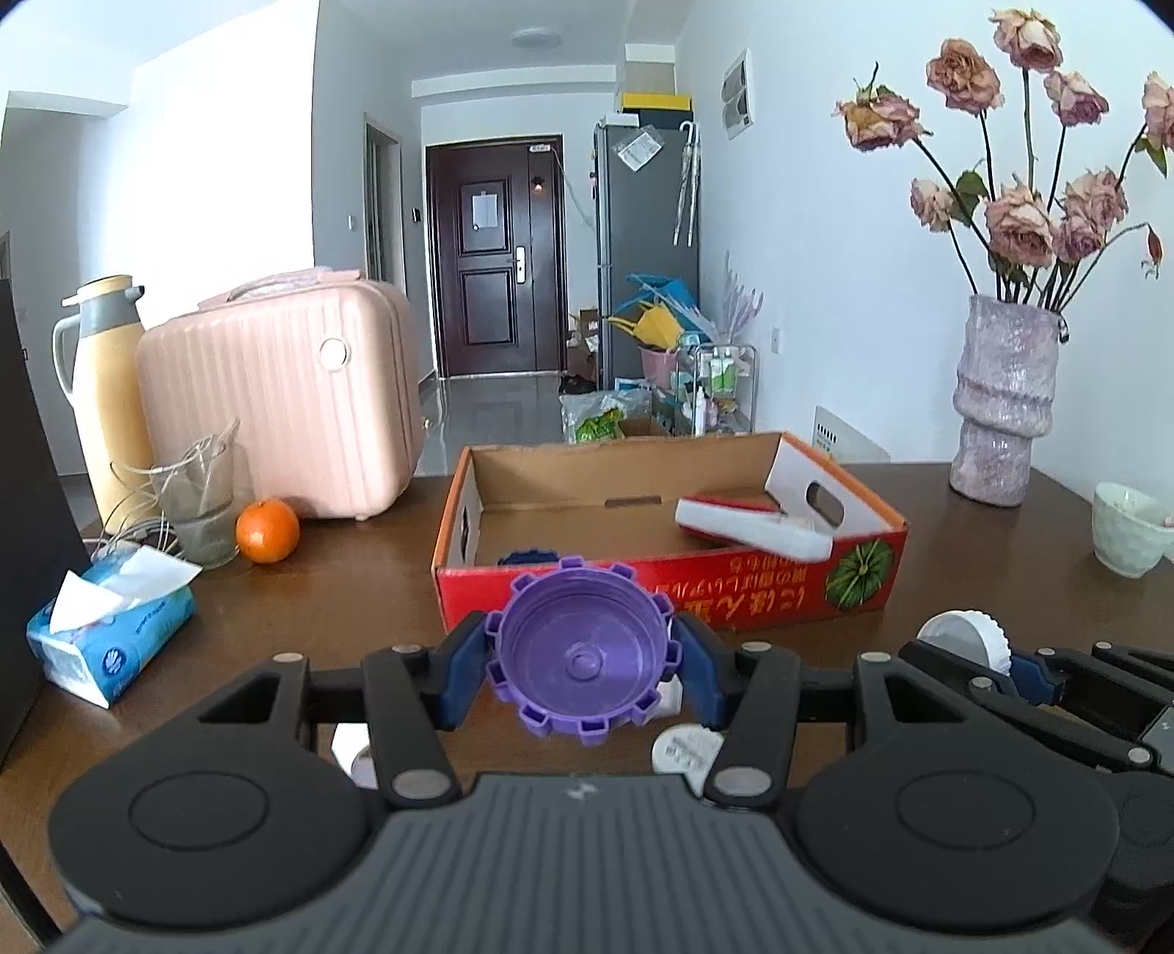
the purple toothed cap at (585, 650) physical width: 5 cm
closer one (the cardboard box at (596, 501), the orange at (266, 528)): The orange
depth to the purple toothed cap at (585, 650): 15 cm
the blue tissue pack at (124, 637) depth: 28 cm
